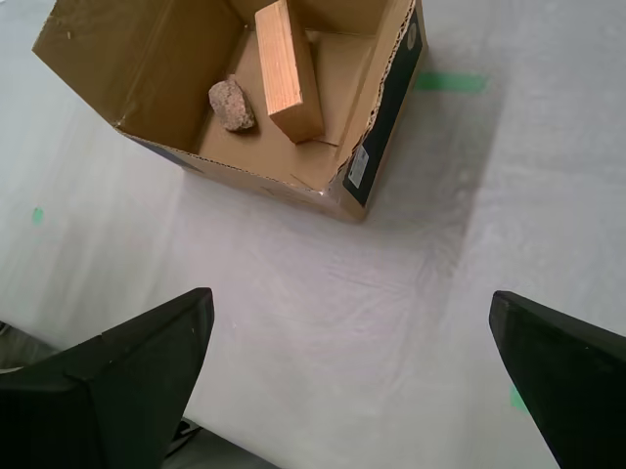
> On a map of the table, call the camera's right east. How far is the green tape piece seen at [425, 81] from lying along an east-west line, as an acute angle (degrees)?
15°.
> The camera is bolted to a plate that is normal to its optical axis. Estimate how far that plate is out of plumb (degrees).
66°.
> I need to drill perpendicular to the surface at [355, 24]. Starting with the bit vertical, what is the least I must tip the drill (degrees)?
86°.
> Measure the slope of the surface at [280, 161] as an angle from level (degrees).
2°.
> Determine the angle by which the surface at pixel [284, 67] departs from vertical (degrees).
87°.
